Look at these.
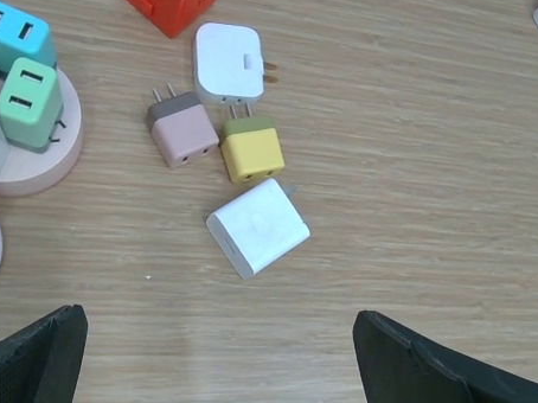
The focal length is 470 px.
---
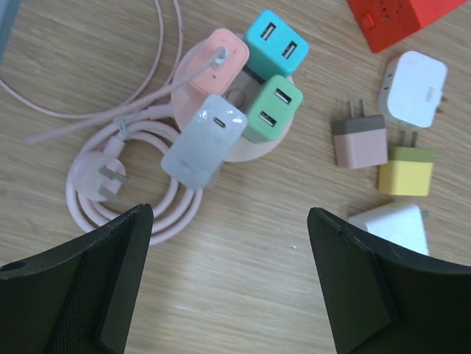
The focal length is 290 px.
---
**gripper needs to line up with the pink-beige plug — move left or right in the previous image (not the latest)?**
Left.

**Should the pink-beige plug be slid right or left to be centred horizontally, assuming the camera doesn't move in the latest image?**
Left.

